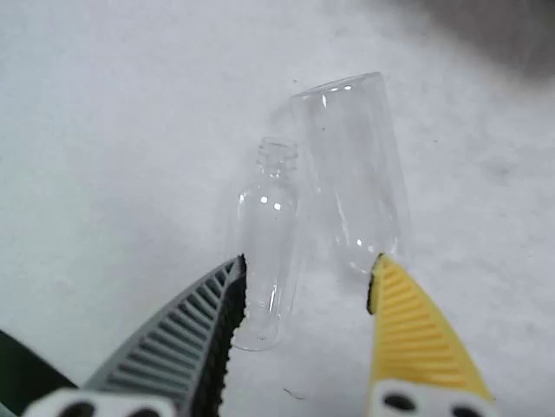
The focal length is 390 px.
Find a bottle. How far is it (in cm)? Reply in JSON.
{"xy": [266, 216], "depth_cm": 23.0}
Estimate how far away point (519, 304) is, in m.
0.209
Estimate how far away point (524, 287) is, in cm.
20.5
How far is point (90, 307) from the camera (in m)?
0.279
